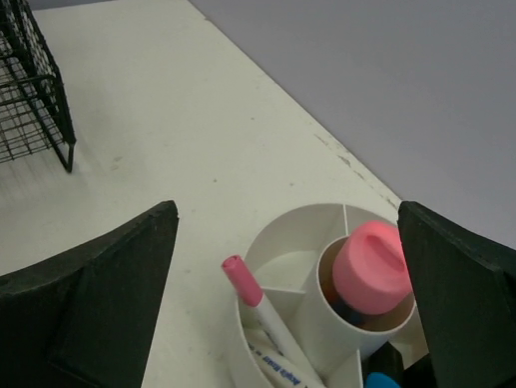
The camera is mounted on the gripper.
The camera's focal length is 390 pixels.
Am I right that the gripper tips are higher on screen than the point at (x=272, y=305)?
yes
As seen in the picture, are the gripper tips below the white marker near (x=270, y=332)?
no
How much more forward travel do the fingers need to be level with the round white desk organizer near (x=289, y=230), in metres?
0.068
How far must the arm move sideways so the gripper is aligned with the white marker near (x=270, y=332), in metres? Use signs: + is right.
-0.011
